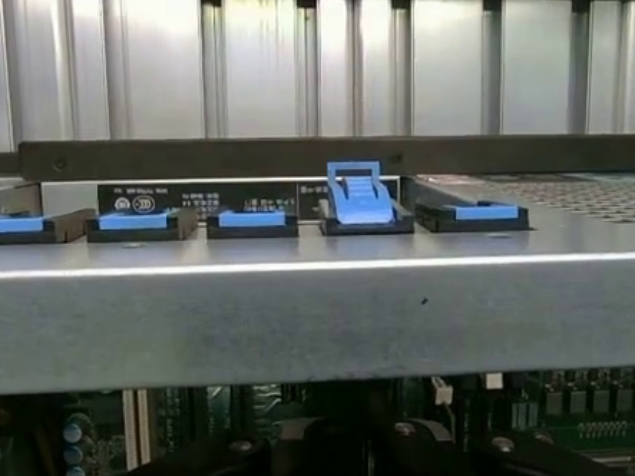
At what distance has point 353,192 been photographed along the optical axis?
11.1cm

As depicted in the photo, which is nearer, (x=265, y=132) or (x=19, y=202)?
(x=19, y=202)

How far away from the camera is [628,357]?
82 mm

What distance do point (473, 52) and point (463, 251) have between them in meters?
0.183

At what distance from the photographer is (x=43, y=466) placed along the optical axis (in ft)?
0.754

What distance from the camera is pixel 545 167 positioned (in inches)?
9.09

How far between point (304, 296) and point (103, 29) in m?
0.198

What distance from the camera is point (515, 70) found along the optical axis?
0.242m

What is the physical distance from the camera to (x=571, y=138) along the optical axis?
0.231 meters

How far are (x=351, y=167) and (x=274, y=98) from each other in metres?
0.126

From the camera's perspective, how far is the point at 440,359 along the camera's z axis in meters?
0.080

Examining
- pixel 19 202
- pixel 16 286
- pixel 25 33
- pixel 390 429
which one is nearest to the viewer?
pixel 16 286

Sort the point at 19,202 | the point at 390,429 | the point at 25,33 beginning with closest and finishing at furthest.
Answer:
the point at 390,429 < the point at 19,202 < the point at 25,33

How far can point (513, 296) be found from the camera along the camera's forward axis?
0.259ft

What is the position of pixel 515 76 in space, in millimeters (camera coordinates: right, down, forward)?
(87, -71, 242)

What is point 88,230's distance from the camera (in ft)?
0.312

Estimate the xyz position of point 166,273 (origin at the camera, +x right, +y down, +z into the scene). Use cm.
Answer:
(-2.0, 0.5, 7.6)

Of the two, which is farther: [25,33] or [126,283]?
[25,33]

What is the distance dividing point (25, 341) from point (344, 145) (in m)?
0.167

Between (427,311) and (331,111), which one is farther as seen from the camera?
(331,111)

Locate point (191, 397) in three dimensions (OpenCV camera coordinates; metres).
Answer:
(-0.052, 0.066, 0.238)

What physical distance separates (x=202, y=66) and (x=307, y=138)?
5.5 centimetres

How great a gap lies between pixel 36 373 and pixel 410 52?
20.4 centimetres
